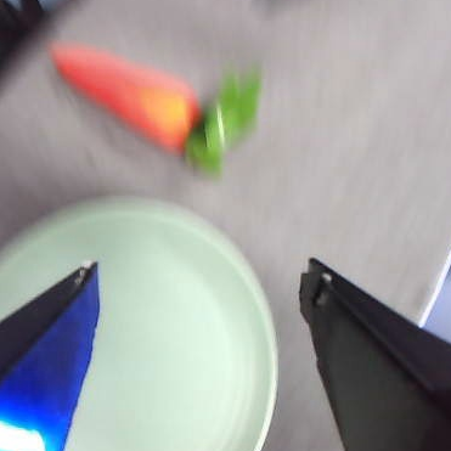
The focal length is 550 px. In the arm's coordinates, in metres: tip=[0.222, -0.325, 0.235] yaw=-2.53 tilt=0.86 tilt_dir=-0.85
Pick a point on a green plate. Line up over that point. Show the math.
Green plate: pixel (134, 326)
Spot straight below the gripper: (254, 392)
Offset right in the image: about -0.075 m
Offset up in the image: about 0.040 m
Image right, in the arm's axes = (cos(yaw), sin(yaw)) = (cos(-2.53), sin(-2.53)) = (-0.819, -0.574)
Image up, in the arm's axes = (-sin(yaw), cos(yaw)) = (0.574, -0.819)
Move = offset right * image right + offset up * image up = -0.075 * (-0.819, -0.574) + 0.040 * (0.574, -0.819) = (0.084, 0.010) m
Goal = tip + move = (0.222, -0.325) + (0.084, 0.010) = (0.306, -0.315) m
Length of the move = sqrt(0.084^2 + 0.010^2) = 0.085 m
Lined up already (within 0.02 m)? 0.085 >= 0.02, so no
